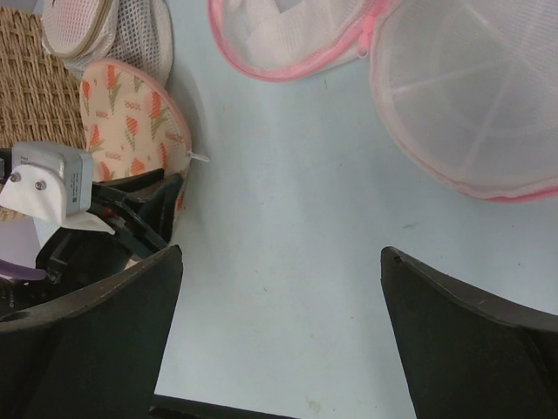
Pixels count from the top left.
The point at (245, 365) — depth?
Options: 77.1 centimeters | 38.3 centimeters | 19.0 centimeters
38.3 centimeters
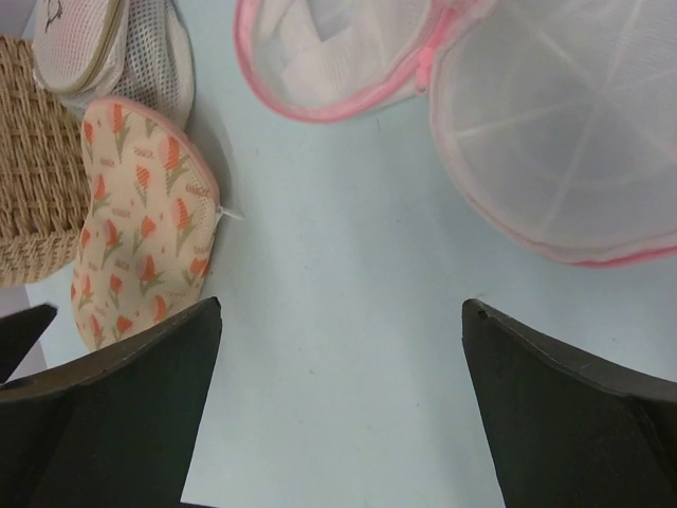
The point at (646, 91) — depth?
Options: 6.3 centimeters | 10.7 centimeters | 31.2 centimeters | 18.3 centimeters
18.3 centimeters
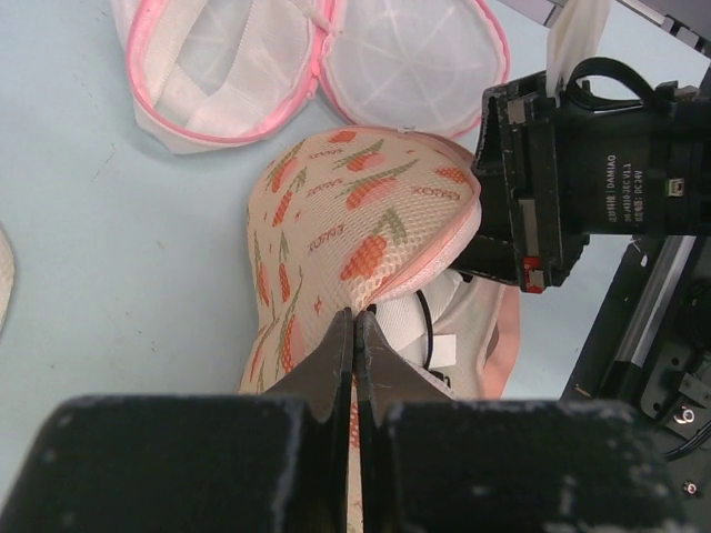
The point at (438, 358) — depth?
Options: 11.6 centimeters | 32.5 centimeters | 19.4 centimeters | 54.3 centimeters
32.5 centimeters
